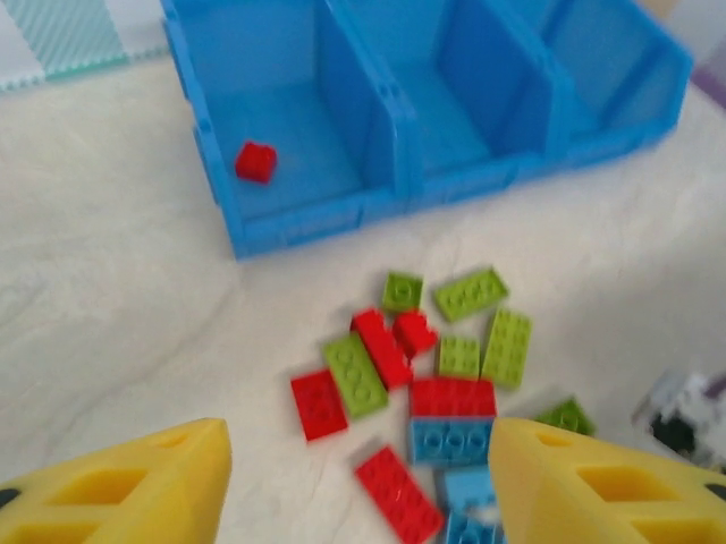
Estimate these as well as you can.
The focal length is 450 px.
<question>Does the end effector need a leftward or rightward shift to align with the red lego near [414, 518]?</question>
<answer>Confirmed: right.</answer>
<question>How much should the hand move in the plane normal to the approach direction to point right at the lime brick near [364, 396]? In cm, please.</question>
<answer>It's 0.6 centimetres right and 16.2 centimetres down in the gripper's frame.</answer>
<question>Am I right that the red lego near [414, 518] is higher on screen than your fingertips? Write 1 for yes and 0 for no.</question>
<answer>0.</answer>
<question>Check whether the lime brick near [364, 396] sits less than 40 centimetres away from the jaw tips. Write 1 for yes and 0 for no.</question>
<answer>1</answer>
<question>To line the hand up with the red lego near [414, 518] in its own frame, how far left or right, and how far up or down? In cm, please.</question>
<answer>To center the red lego near [414, 518] on the tool axis, the gripper moves 3.9 centimetres right and 20.6 centimetres down.</answer>
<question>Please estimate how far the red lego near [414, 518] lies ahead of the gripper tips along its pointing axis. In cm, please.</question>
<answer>Approximately 12.7 centimetres.</answer>
